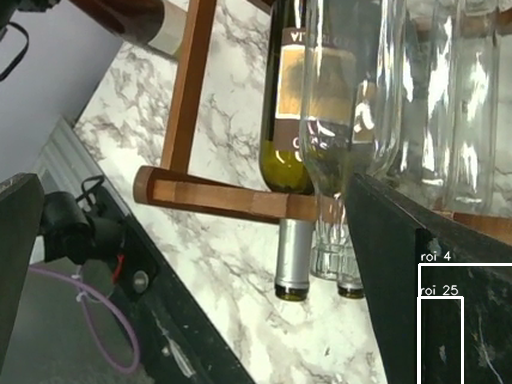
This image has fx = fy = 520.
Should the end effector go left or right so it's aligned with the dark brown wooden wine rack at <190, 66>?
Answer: left
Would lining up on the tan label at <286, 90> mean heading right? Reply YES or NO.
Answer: YES
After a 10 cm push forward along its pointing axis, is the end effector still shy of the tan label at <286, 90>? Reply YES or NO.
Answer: YES
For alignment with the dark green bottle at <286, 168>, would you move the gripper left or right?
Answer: right
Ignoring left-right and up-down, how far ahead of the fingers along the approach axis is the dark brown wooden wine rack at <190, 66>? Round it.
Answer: 22 cm
